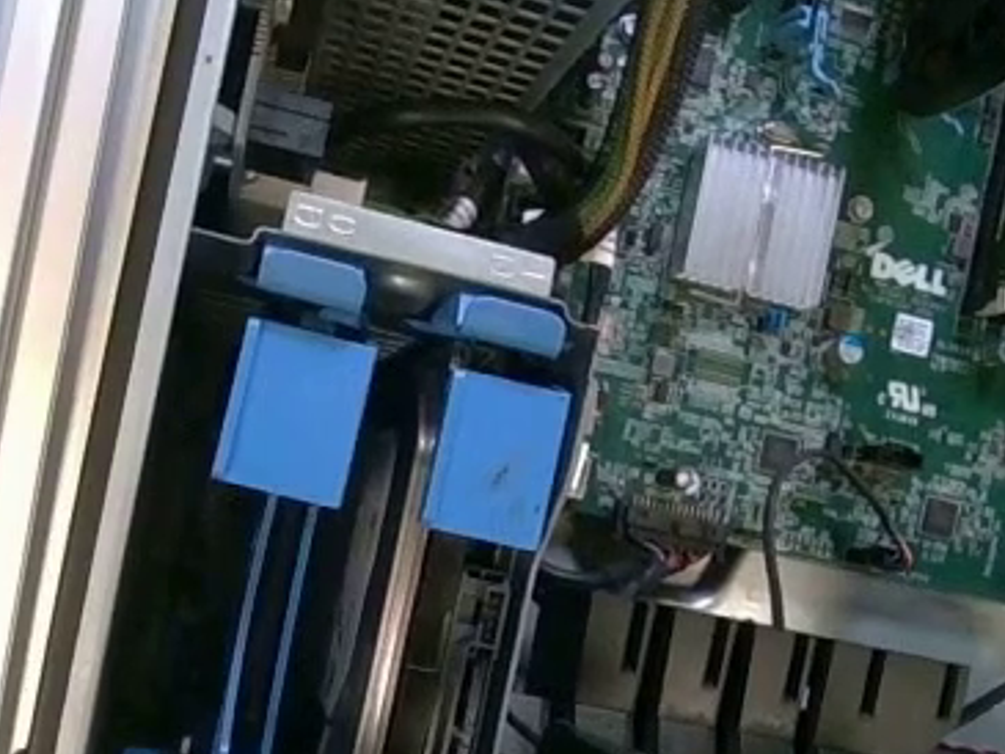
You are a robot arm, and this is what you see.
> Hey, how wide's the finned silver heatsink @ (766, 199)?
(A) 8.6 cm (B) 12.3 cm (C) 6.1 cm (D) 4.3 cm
(D)
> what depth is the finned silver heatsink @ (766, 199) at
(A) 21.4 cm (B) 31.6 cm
(B)
